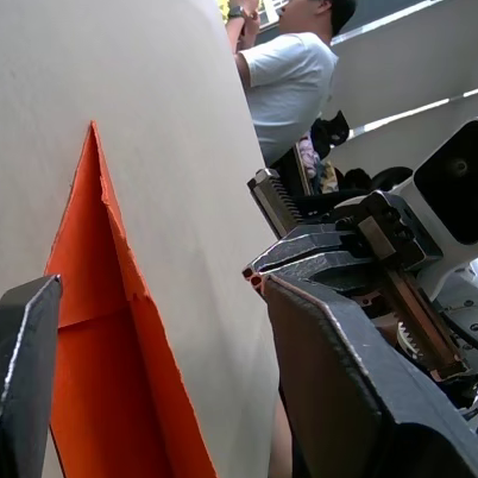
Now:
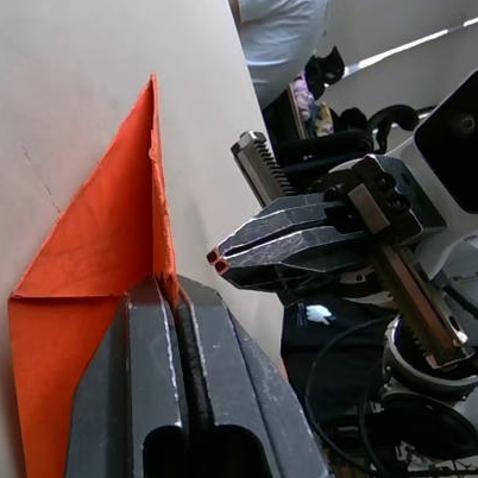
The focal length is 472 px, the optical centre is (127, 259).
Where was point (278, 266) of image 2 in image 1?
moved
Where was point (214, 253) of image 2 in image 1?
moved
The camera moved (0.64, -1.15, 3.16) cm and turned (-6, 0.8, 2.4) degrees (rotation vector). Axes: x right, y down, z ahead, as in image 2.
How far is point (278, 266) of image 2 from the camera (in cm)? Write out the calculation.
Same point in image 1: it moved, so can't triangulate
Depth ≈ 15.0 cm
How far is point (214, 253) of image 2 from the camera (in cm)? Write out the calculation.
Same point in image 1: it moved, so can't triangulate
Depth ≈ 14.5 cm
